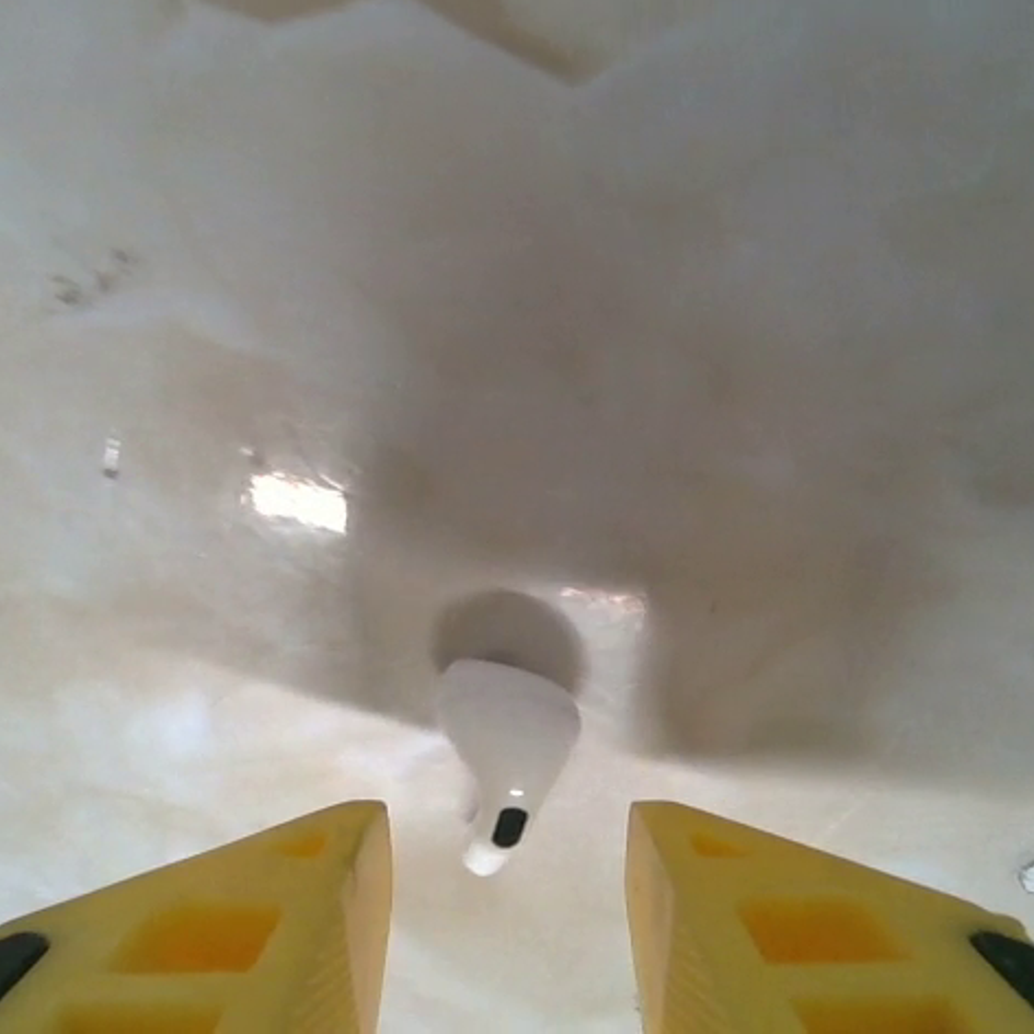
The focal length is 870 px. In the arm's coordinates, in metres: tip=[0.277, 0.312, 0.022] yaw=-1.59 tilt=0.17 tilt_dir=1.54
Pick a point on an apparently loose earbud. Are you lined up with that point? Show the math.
Apparently loose earbud: at (504, 739)
Where the gripper would land: (525, 770)
Offset right in the image ≈ -0.002 m
Offset up in the image ≈ 0.004 m
Image right, in the arm's axes = (cos(yaw), sin(yaw)) = (cos(-1.59), sin(-1.59)) = (-0.019, -1.000)
Image up, in the arm's axes = (-sin(yaw), cos(yaw)) = (1.000, -0.019)
Move = offset right · image right + offset up · image up = -0.002 · (-0.019, -1.000) + 0.004 · (1.000, -0.019) = (0.004, 0.002) m
Target = tip + move = (0.277, 0.312) + (0.004, 0.002) = (0.281, 0.314) m
Distance to move = √(0.004² + 0.002²) = 0.004 m
Lined up (within 0.02 m)? 0.004 < 0.02, so yes
